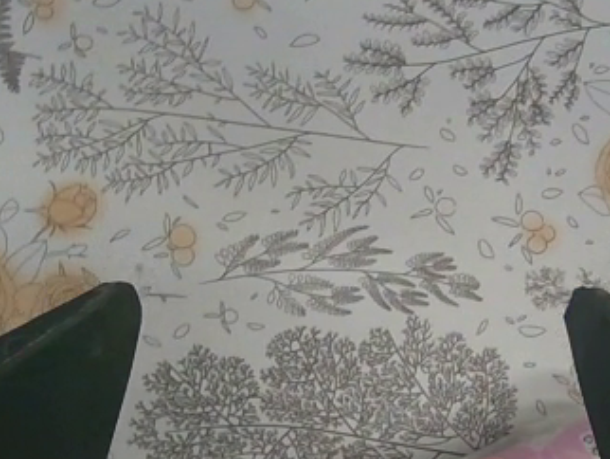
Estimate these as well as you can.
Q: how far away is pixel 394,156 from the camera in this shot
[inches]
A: 11.8in
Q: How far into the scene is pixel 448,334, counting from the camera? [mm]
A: 302mm
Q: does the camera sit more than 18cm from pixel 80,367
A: no
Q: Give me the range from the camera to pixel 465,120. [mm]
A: 301mm
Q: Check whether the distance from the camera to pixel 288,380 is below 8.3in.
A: no
